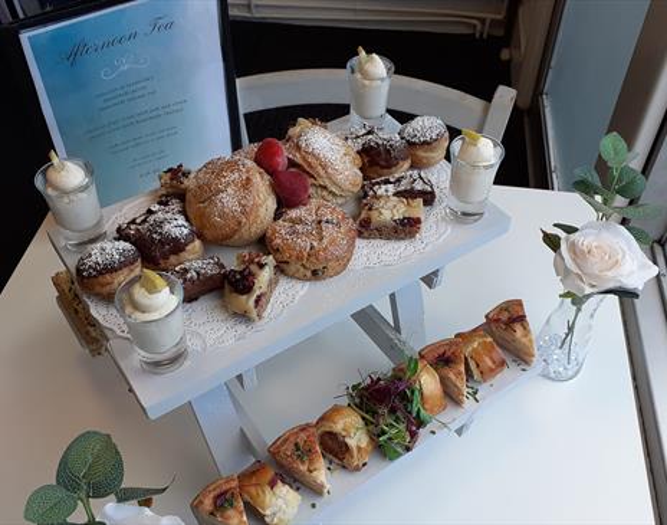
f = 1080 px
The distance between the lens and the chocolate-topped pastry at (x=163, y=235) is 0.871 m.
From where the picture was taken, pixel (x=623, y=122) is about 1.282 m away.
From the lens, the paper doily at (x=410, y=245) is about 0.907 m away.
The distance from the camera to the dessert glass at (x=158, y=331) is 0.792 m.
The z-distance from the camera to the clear glass vase at (x=567, y=338) is 0.976 m.
The distance from the camera to the scone at (x=312, y=240) is 0.867 m.
In camera coordinates, the white lace doily at (x=207, y=304) has a depth of 0.865 m.
